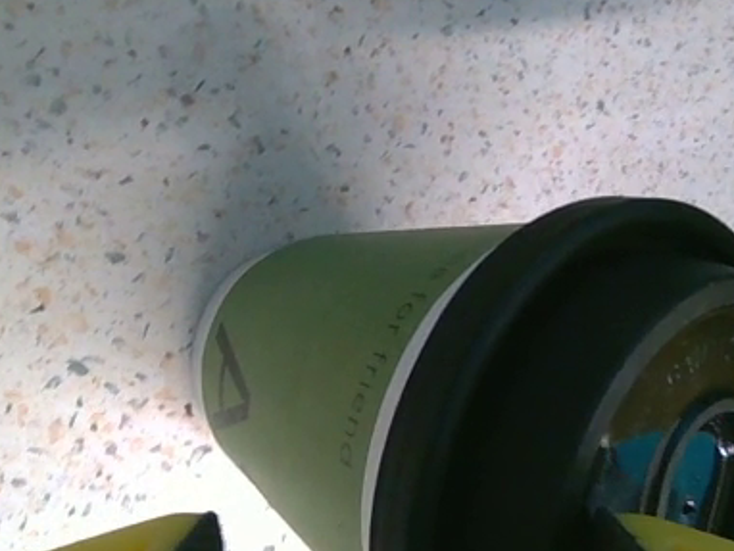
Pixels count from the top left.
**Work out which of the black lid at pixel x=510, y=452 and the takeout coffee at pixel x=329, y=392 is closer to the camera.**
the black lid

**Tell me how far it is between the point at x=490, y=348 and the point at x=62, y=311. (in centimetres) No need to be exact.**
11 cm

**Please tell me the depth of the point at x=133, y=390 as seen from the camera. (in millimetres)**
180 mm

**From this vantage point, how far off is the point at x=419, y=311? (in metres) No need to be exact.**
0.11 m

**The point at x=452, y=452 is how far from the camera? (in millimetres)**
91 mm

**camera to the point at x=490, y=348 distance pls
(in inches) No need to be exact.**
4 in

